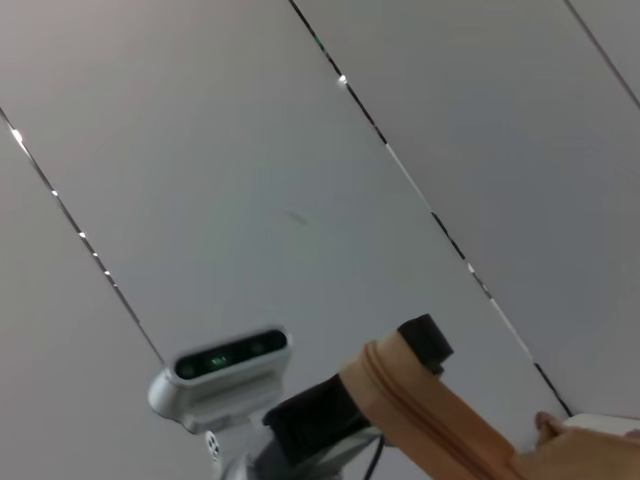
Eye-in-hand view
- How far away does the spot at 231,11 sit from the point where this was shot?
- ~84.4 centimeters
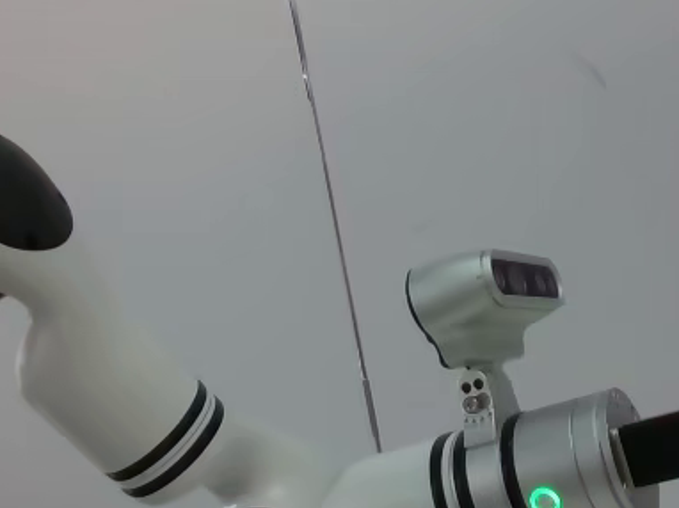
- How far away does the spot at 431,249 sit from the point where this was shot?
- ~84.9 centimeters
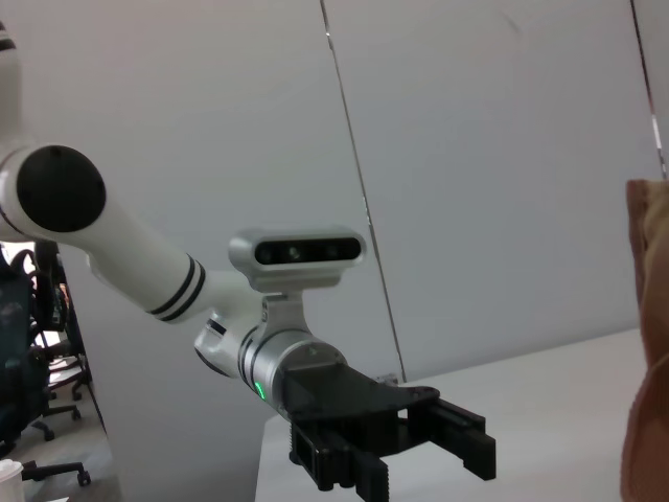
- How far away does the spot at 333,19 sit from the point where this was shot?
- ~80.2 centimeters
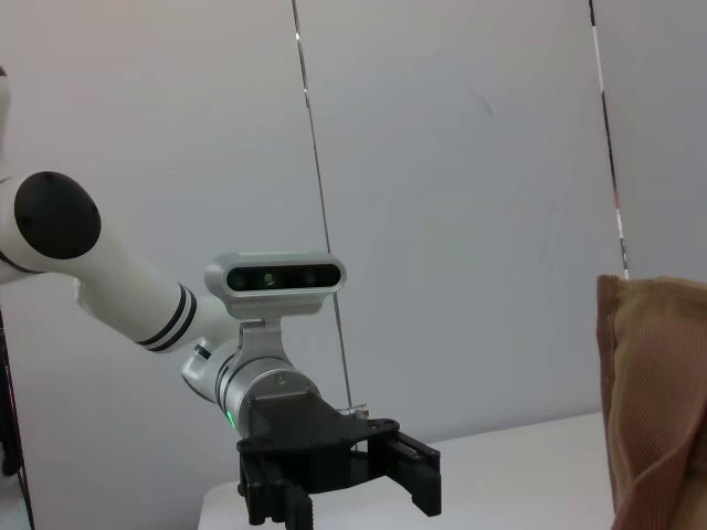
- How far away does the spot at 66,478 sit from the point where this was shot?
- ~82.0 centimeters
